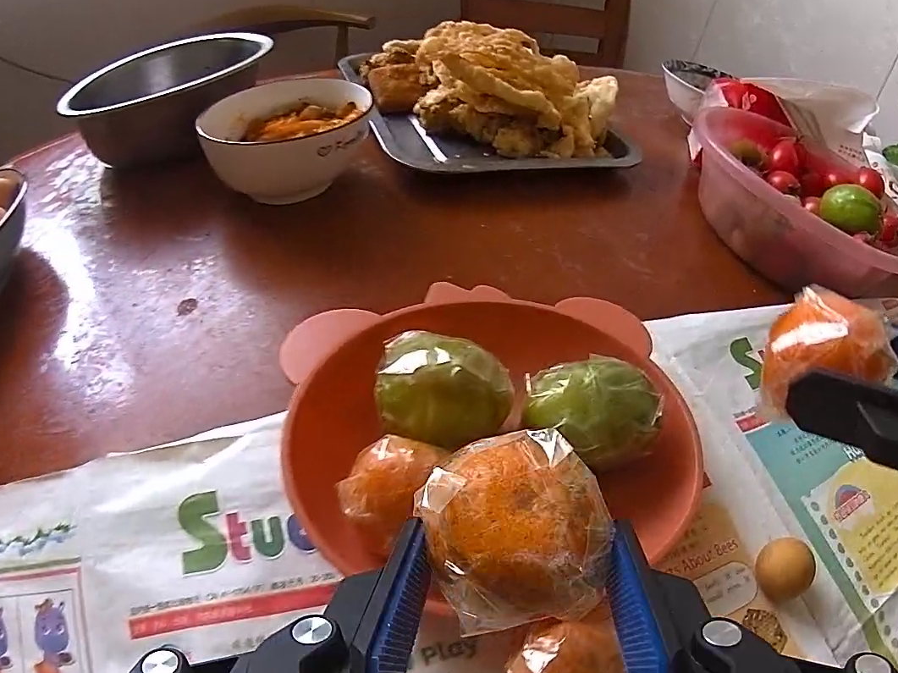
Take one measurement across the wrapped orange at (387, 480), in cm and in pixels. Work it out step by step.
True size ≈ 3.2 cm
Endpoints: (357, 527), (413, 440)
Apparent size = √((413 − 357)² + (527 − 440)²) = 103 px
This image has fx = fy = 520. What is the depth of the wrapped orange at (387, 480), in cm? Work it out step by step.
Depth = focal length × true size ÷ apparent size = 520 × 3.2 ÷ 103 = 16.2 cm
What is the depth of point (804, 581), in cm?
17.9
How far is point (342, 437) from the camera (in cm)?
18.7
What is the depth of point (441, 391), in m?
0.176
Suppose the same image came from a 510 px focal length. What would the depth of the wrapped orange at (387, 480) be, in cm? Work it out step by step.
Depth = focal length × true size ÷ apparent size = 510 × 3.2 ÷ 103 = 15.8 cm
